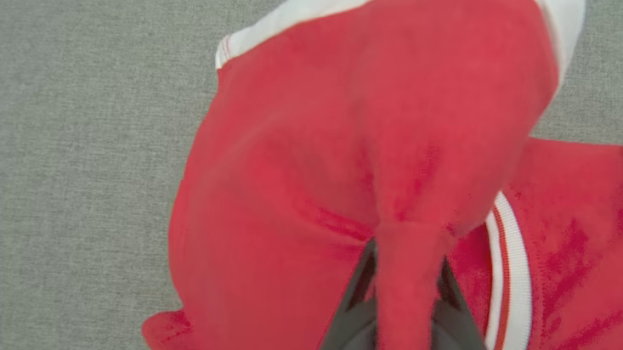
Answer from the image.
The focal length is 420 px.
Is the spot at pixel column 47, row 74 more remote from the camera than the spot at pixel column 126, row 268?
Yes
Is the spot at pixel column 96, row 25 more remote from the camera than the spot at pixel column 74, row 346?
Yes
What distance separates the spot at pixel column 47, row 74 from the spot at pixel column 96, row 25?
38 mm
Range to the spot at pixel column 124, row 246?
223 mm
